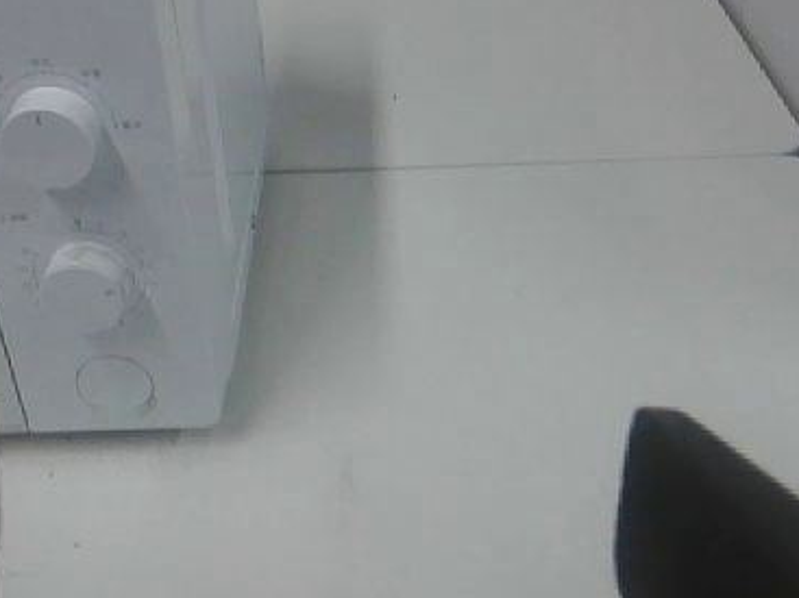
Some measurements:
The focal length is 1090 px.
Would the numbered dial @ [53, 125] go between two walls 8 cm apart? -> yes
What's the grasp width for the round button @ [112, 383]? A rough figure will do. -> 3 cm
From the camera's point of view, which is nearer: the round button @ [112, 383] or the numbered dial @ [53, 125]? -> the numbered dial
